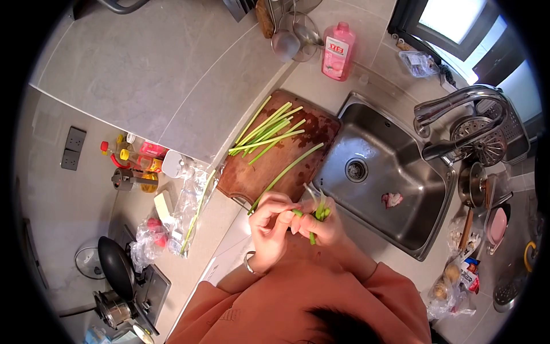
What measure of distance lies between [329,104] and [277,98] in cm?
17.9

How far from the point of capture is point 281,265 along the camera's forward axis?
1.014ft

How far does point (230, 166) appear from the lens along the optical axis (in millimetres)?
547

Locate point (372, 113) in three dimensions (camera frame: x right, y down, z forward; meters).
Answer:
(0.361, -0.235, 0.603)

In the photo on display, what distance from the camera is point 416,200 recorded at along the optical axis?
0.66m

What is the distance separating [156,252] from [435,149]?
111.5 cm

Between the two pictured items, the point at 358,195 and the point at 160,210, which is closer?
the point at 160,210

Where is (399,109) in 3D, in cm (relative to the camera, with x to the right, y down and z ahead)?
(45.5, -24.9, 53.9)

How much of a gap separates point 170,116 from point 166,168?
0.931 feet

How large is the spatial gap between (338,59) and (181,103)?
1.559 ft

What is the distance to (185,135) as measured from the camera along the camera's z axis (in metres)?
0.36

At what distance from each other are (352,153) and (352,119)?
15.1cm

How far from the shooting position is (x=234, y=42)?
1.010ft

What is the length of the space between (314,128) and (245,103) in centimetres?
22.9

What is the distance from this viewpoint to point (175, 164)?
0.50 meters

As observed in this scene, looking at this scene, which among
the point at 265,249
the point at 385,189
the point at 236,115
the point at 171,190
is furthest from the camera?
the point at 385,189

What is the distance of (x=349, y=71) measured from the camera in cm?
55.0

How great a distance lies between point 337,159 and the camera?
2.436 feet

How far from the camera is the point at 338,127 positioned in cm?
51.6

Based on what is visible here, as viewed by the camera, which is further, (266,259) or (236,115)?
(236,115)

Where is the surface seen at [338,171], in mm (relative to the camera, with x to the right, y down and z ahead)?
(245, -6, 741)

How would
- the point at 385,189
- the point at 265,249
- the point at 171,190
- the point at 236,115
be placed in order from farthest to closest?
1. the point at 385,189
2. the point at 171,190
3. the point at 236,115
4. the point at 265,249
